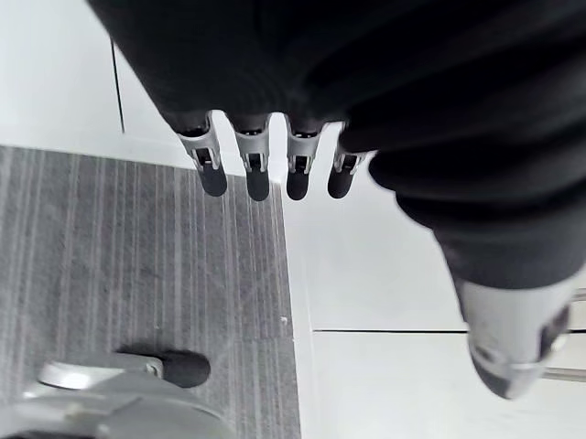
Check whether pixel <68, 159> lies at a greater depth than pixel <348, 84>. Yes or no? Yes.
Report the depth value at pixel <338, 329>. Give it in cm. 51.3
Where along the depth axis is pixel <512, 101>, counting from the camera in cm? 4.7
From this vantage point, how far off is pixel <172, 230> in cm? 63.5
Give the 3D distance separating pixel <512, 101> and pixel <287, 261>. Give it in cm. 69.8
Checking: how far is pixel <287, 261> from my camera right now in cm? 73.3
